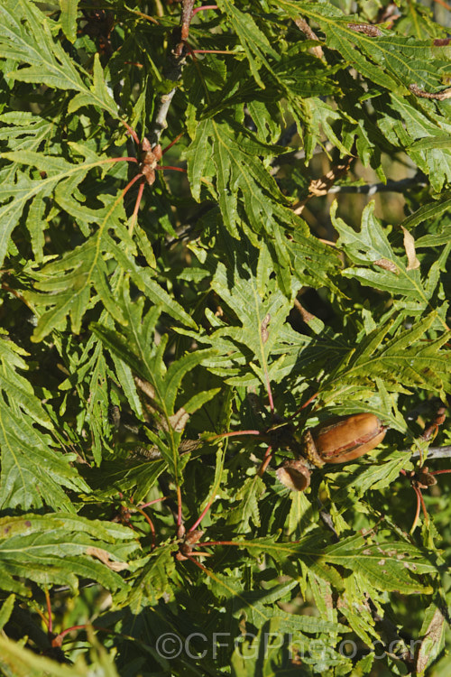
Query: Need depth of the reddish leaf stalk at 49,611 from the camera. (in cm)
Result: 24.2 cm
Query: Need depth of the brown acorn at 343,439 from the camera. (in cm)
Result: 26.1 cm
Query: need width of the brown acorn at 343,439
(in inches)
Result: 0.6 in
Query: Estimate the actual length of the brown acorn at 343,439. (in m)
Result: 0.028 m
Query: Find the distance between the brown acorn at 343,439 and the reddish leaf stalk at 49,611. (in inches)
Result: 4.2 in
